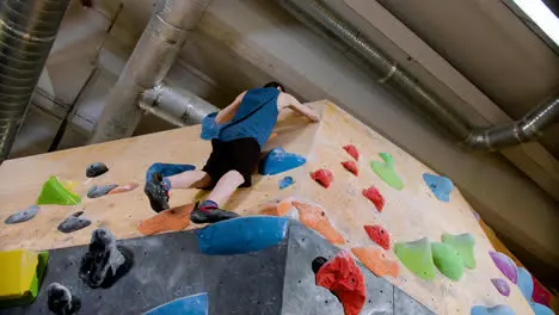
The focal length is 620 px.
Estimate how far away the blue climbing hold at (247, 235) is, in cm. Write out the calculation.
Edge pixels: (196, 237), (287, 227)
Real size: about 25.7 cm
Size in the image = sqrt((287 - 196)^2 + (237 - 227)^2) = 92 px
Depth = focal length * real size / size in the image = 620 * 25.7 / 92 = 173.2 cm
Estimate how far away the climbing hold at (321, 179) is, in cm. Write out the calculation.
Edge pixels: (311, 172), (329, 186)
Real size: about 8.3 cm
Size in the image = sqrt((329 - 311)^2 + (186 - 172)^2) = 23 px
Depth = focal length * real size / size in the image = 620 * 8.3 / 23 = 223.7 cm
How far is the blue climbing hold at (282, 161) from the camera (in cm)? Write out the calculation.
Edge pixels: (258, 172), (305, 157)
Real size: about 18.4 cm
Size in the image = sqrt((305 - 258)^2 + (172 - 157)^2) = 49 px
Depth = focal length * real size / size in the image = 620 * 18.4 / 49 = 232.8 cm
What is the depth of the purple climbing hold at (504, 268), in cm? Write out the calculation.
Edge pixels: (489, 251), (517, 282)
Real size: about 19.0 cm
Size in the image = sqrt((517 - 489)^2 + (282 - 251)^2) = 42 px
Depth = focal length * real size / size in the image = 620 * 19.0 / 42 = 280.5 cm
